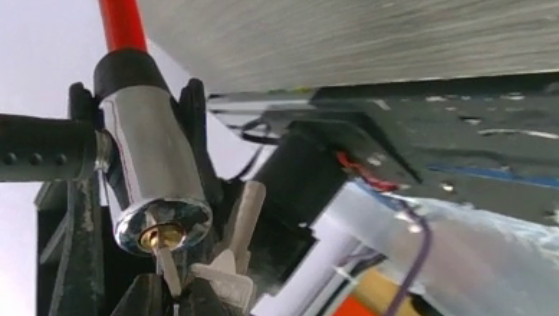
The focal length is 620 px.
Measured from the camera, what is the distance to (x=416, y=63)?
30.9cm

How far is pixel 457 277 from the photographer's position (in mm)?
645

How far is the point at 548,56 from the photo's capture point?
0.24 meters

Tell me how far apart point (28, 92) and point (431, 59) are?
0.56 meters

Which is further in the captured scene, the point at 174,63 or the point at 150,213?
the point at 174,63

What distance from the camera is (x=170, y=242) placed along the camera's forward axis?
14.4 centimetres

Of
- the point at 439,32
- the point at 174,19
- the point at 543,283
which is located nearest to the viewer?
the point at 439,32

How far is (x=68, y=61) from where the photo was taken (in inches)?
28.82

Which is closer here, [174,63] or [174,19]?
[174,19]

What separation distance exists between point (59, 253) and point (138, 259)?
31mm

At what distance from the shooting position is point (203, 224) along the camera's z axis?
0.14m

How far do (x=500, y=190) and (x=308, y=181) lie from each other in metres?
0.15

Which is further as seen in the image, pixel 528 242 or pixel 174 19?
pixel 174 19

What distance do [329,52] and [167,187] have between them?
0.24 meters

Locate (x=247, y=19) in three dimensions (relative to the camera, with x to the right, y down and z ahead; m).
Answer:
(-0.022, -0.088, 0.410)

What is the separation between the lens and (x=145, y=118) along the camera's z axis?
0.497 ft

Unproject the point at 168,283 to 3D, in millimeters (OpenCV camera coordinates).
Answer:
(-24, 27, 132)

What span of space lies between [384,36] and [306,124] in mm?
186

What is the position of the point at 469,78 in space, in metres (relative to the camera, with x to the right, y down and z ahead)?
(0.082, -0.034, 0.294)

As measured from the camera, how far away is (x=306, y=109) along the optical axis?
18.83 inches

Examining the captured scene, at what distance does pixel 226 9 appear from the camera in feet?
1.39

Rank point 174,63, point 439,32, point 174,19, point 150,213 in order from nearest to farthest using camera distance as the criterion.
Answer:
point 150,213 → point 439,32 → point 174,19 → point 174,63

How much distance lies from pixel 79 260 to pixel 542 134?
20.7 cm
